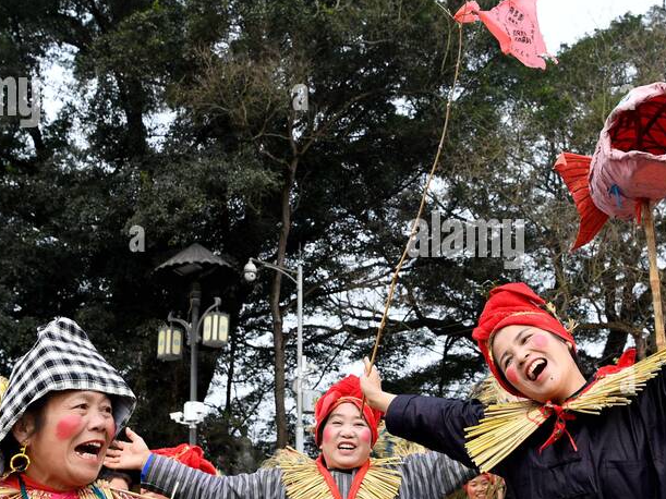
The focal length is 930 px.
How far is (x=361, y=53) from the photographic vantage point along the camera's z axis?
16577mm

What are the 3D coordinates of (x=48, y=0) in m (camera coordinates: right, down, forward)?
(-5.46, -4.84, 19.32)

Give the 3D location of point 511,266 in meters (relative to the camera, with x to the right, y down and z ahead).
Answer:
(3.16, 0.30, 16.12)

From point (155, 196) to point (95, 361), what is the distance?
547 inches

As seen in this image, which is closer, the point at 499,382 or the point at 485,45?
the point at 499,382

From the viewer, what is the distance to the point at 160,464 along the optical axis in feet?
10.4

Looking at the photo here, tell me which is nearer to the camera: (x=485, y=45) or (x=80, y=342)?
(x=80, y=342)

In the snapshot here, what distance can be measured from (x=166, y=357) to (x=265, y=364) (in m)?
6.58

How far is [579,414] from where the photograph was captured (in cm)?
221

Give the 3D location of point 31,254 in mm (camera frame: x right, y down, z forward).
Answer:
(-5069, 107, 16688)

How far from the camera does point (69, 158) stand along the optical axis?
58.4 ft

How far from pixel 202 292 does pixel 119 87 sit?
404 cm

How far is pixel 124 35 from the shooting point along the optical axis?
1692 cm

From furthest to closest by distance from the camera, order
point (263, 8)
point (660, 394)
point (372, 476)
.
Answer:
point (263, 8) → point (372, 476) → point (660, 394)

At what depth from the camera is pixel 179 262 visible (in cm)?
1118

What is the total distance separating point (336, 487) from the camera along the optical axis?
3.47 m

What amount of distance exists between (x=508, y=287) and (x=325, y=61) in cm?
1452

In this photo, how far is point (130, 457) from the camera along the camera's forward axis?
291 centimetres

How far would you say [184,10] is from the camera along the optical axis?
17.2 m

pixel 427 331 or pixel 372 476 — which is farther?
pixel 427 331

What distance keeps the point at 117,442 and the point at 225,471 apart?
13.6 m

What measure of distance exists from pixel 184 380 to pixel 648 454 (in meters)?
14.8

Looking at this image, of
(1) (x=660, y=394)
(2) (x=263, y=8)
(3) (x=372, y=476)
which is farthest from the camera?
(2) (x=263, y=8)
